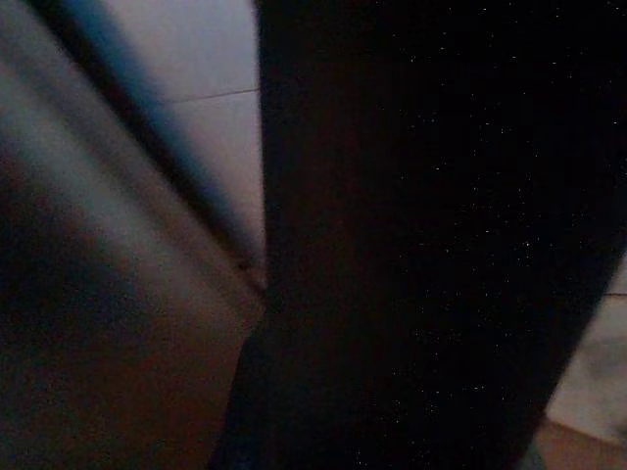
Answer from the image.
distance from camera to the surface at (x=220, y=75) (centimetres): 52.6
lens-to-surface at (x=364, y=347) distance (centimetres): 6.0
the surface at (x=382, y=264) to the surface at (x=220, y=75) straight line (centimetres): 53.3
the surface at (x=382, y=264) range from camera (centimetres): 5.7
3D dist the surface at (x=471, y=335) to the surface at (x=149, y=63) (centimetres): 65.8
